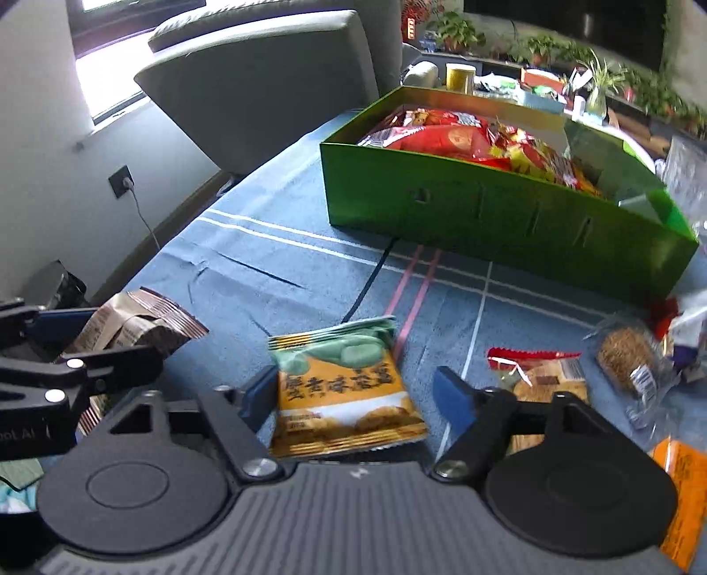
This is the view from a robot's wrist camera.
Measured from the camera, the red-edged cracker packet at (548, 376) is thirteen centimetres away.
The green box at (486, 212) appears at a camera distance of nineteen centimetres.
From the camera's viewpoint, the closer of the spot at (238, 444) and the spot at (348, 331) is the spot at (238, 444).
